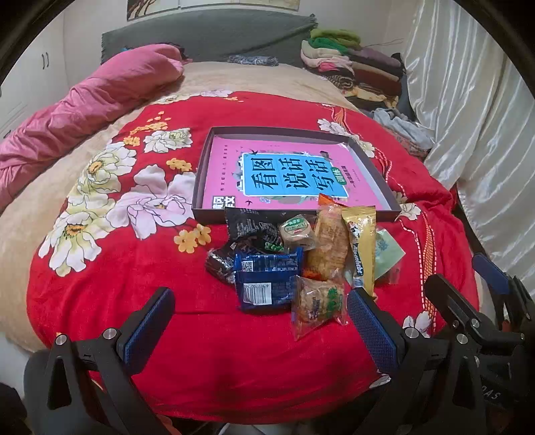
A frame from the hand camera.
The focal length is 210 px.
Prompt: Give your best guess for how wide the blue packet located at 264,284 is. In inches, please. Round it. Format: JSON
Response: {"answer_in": 2}

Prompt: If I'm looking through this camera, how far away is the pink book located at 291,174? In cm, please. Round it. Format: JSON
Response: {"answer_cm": 33}

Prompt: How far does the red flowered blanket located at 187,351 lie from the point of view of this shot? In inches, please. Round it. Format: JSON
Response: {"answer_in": 6}

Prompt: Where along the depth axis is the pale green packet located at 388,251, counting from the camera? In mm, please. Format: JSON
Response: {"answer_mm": 208}

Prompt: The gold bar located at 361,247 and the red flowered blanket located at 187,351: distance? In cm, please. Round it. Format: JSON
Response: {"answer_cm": 21}

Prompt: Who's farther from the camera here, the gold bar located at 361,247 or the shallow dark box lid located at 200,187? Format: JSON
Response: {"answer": "shallow dark box lid"}

